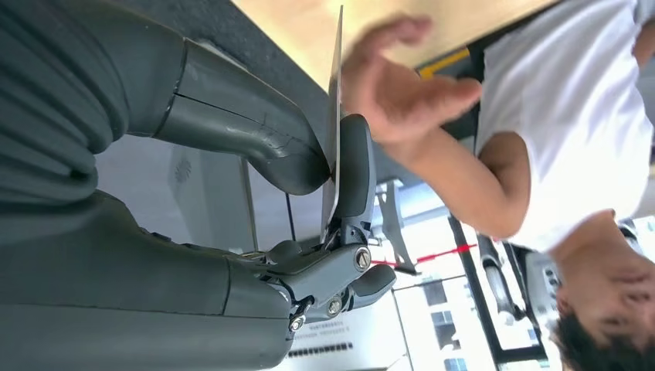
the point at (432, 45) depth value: 501 mm
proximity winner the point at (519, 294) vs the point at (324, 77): the point at (324, 77)
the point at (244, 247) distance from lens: 1244 mm
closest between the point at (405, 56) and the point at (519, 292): the point at (405, 56)
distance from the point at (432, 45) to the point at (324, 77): 171 mm
